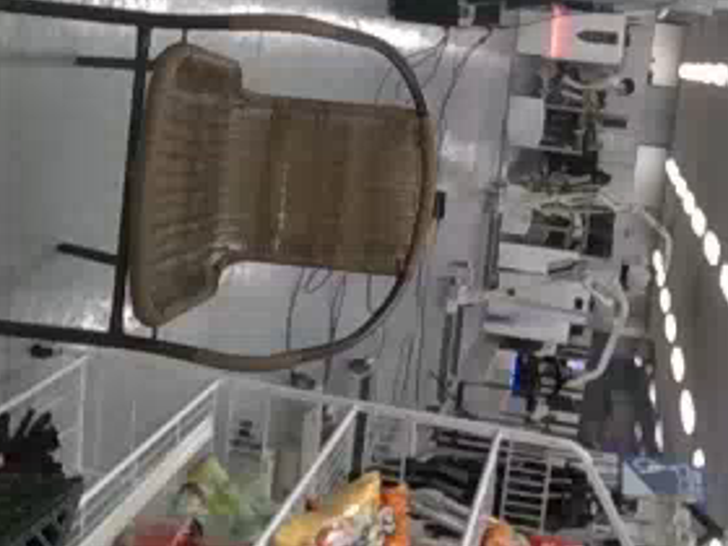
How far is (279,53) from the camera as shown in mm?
3177

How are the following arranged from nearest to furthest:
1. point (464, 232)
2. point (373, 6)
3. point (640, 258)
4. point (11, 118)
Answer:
point (11, 118)
point (373, 6)
point (464, 232)
point (640, 258)

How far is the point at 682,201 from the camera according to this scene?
9.839m

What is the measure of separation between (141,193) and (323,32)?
0.370m

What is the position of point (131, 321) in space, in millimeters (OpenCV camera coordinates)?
(-522, 104, 2391)

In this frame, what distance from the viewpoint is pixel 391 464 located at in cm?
449.2

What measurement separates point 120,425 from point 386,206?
0.967 metres

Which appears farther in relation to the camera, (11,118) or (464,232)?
(464,232)

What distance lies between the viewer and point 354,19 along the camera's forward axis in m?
3.964

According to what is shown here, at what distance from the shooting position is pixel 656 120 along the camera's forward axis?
391.89 inches

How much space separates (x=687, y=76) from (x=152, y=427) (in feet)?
27.669

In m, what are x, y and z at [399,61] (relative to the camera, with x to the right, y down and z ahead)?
(0.062, -0.369, 1.755)

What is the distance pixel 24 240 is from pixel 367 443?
324.8 cm

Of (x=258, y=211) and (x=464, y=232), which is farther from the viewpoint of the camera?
(x=464, y=232)

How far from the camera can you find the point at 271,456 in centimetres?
343.9

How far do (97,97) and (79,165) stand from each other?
0.147m

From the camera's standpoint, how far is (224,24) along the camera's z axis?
1512 mm

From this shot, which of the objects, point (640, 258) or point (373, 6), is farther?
point (640, 258)

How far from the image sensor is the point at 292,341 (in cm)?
386.9

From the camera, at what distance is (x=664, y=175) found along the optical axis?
9.863m

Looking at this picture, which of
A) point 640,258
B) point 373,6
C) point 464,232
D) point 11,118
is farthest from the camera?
point 640,258

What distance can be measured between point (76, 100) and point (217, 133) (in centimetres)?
46.2

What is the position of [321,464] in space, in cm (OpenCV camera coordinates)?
(-6.7, 31.1, 172.2)
